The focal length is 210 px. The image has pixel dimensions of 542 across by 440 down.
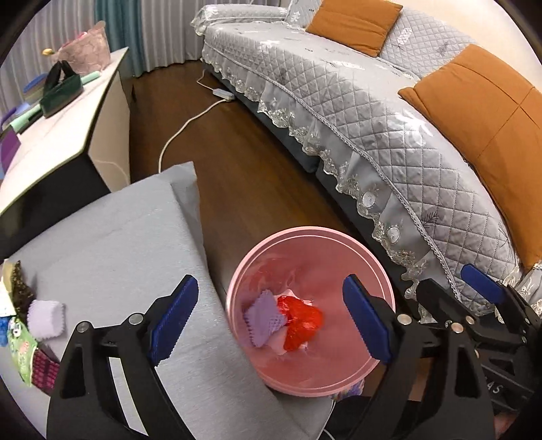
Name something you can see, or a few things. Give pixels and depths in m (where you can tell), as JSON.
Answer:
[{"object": "grey-covered table", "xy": [112, 244], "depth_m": 0.220}, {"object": "red crumpled wrapper", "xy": [301, 322], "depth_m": 0.426}, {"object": "purple foam net", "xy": [263, 316]}, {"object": "white cabinet", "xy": [61, 135]}, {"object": "grey quilted sofa", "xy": [356, 112], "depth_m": 0.395}, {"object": "white cable", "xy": [170, 140]}]

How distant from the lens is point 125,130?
1.605ft

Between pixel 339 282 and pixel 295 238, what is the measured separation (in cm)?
14.5

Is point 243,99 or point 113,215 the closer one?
point 113,215

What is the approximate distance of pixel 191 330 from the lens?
0.616 ft

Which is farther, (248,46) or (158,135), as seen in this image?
(158,135)

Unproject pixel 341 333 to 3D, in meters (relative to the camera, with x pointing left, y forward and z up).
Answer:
(-0.143, 0.361, -0.227)

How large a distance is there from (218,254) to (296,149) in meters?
0.42

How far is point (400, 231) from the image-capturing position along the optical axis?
40.5 cm

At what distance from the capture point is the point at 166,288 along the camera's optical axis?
8.16 inches

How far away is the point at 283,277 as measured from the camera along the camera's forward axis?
16.78 inches

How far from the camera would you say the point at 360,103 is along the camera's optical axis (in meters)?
0.38

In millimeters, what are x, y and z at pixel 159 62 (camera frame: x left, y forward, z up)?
(1025, 1291, 1458)

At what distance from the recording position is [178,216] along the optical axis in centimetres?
25.8

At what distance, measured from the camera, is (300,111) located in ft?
1.81

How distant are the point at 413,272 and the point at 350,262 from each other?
0.22m

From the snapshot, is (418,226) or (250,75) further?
(250,75)

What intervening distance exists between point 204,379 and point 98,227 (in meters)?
0.25
